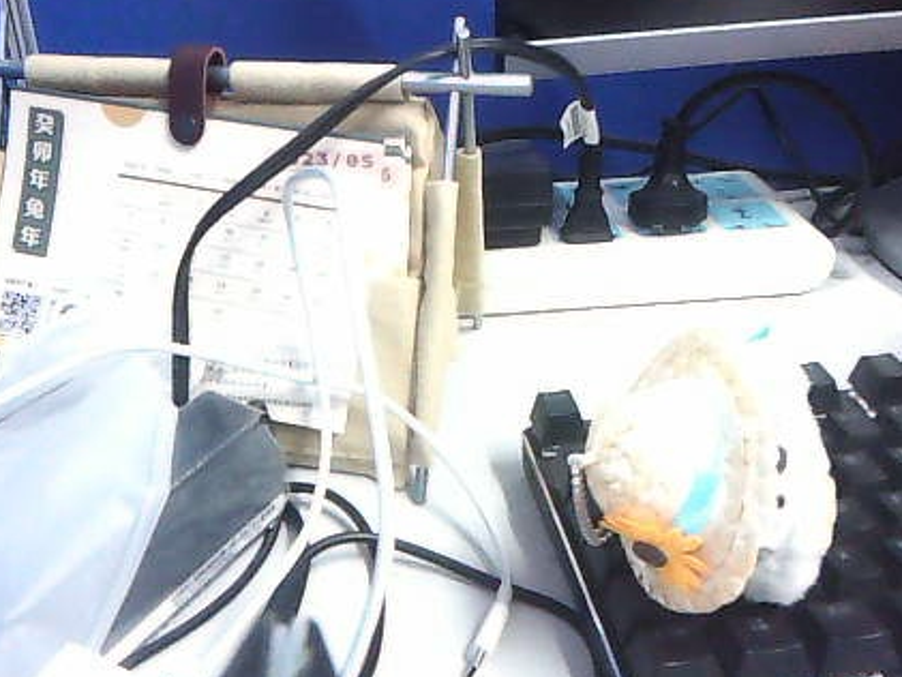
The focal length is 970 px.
lateral move to align with the desk calendar at [116, 226]:
left: 10 centimeters
forward gap from the fingertips along the gripper's axis to the desk calendar at [116, 226]:
28 centimeters
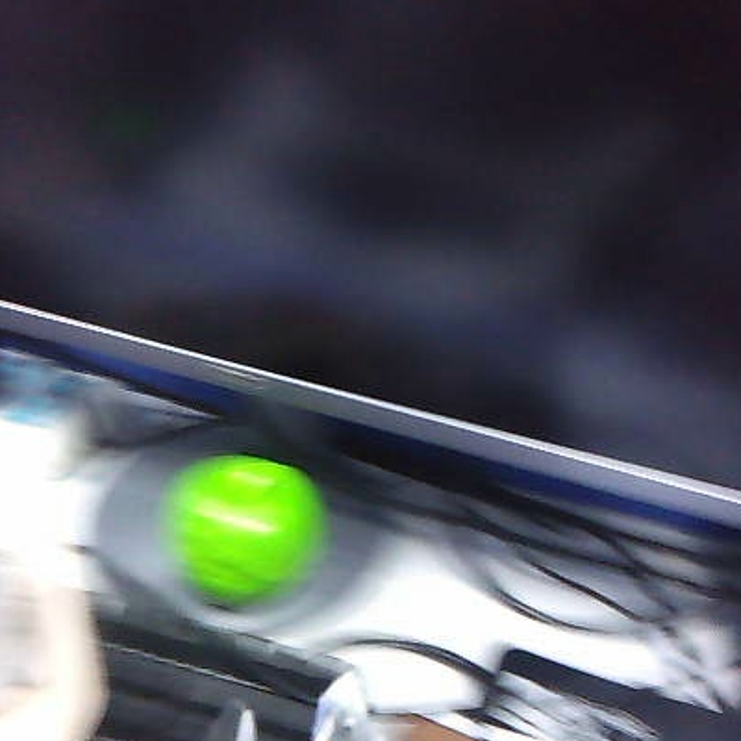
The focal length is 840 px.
lateral move to align with the green ball:
left: 6 centimeters
forward gap from the fingertips along the gripper's axis to the green ball:
28 centimeters
